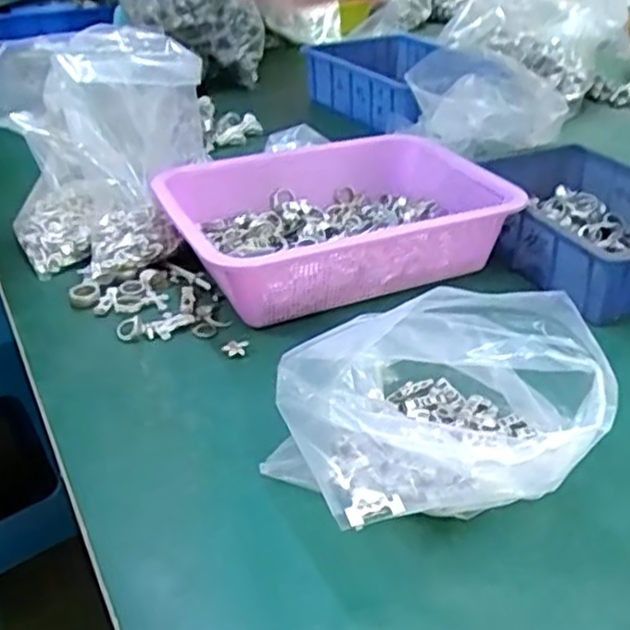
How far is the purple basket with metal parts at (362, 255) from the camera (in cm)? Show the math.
Opposite edges: (194, 253), (527, 194)
Physical size: about 32.7 cm
Size in pixels = sqrt((527 - 194)^2 + (253 - 194)^2) = 338 px
Focal length: about 710 px
Distance from the camera = focal length * physical size / size in pixels = 710 * 32.7 / 338 = 68.7 cm
